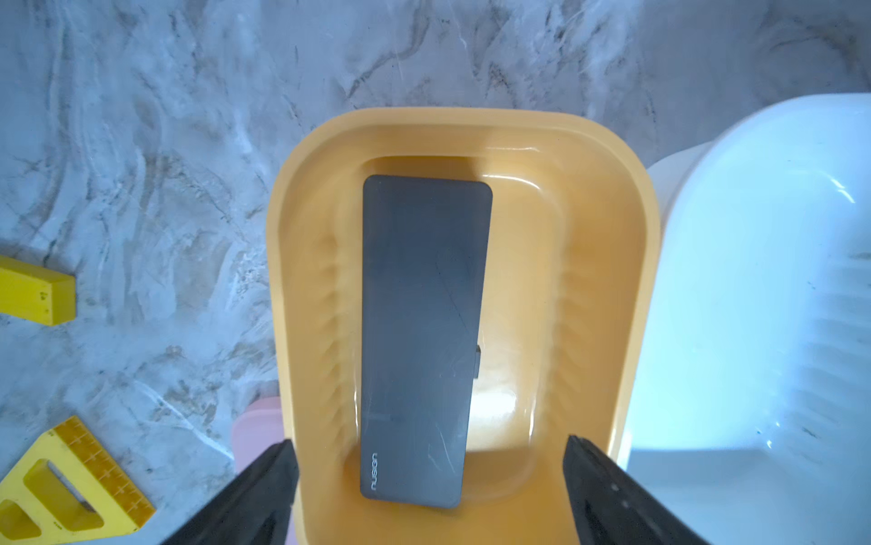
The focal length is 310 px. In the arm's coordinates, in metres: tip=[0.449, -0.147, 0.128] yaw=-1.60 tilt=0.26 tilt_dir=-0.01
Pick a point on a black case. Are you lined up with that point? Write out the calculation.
Black case: at (420, 339)
Spot straight below the gripper: (431, 348)
Offset right in the picture ≈ -0.006 m
Offset up in the picture ≈ 0.005 m
Picture right, in the arm's axes = (cos(yaw), sin(yaw)) = (cos(-1.60), sin(-1.60)) = (-0.029, -1.000)
Picture up, in the arm's axes = (-sin(yaw), cos(yaw)) = (1.000, -0.029)
Move = offset right × picture right + offset up × picture up = -0.006 × (-0.029, -1.000) + 0.005 × (1.000, -0.029) = (0.005, 0.006) m
Target = tip + move = (0.449, -0.147) + (0.005, 0.006) = (0.454, -0.141) m
Length of the move = √(0.005² + 0.006²) = 0.008 m
Lined up (within 0.02 m)? 0.008 < 0.02, so yes
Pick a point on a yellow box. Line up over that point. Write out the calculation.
Yellow box: at (632, 283)
Spot straight below the gripper: (431, 348)
Offset right in the picture ≈ 0.085 m
Offset up in the picture ≈ 0.041 m
Picture right, in the arm's axes = (cos(yaw), sin(yaw)) = (cos(-1.60), sin(-1.60)) = (-0.029, -1.000)
Picture up, in the arm's axes = (-sin(yaw), cos(yaw)) = (1.000, -0.029)
Move = offset right × picture right + offset up × picture up = 0.085 × (-0.029, -1.000) + 0.041 × (1.000, -0.029) = (0.039, -0.086) m
Target = tip + move = (0.449, -0.147) + (0.039, -0.086) = (0.488, -0.233) m
Length of the move = √(0.039² + (-0.086)²) = 0.094 m
Lined up already (within 0.02 m)? 0.094 ≥ 0.02, so no
